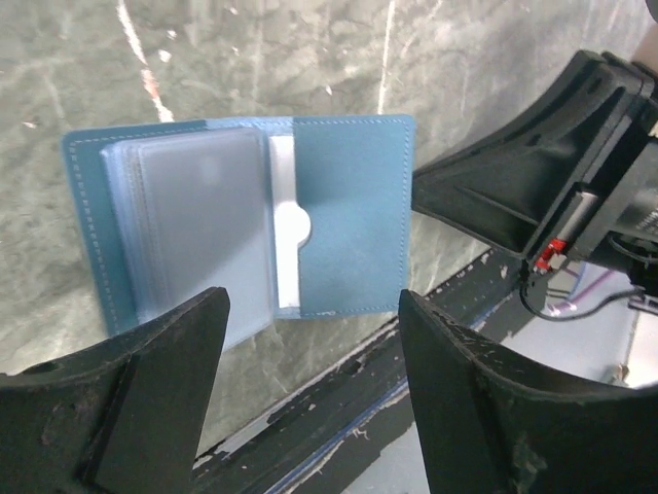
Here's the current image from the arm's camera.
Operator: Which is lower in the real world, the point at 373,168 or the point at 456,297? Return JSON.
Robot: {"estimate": "point at 456,297"}
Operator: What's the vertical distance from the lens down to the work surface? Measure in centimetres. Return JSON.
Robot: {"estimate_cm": 17.8}
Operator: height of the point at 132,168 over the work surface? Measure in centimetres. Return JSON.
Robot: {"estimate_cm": 2.2}
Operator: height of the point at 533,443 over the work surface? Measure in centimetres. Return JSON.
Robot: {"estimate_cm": 16.0}
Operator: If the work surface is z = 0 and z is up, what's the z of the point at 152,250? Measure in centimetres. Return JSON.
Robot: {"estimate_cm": 2.1}
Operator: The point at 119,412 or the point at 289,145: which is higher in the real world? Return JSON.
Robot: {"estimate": "point at 119,412"}
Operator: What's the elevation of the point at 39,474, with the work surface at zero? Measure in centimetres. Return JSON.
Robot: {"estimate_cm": 11.9}
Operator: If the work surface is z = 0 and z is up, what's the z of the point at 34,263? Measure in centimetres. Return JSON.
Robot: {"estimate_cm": 0.0}
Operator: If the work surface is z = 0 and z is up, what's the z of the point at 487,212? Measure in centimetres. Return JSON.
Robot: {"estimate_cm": 5.4}
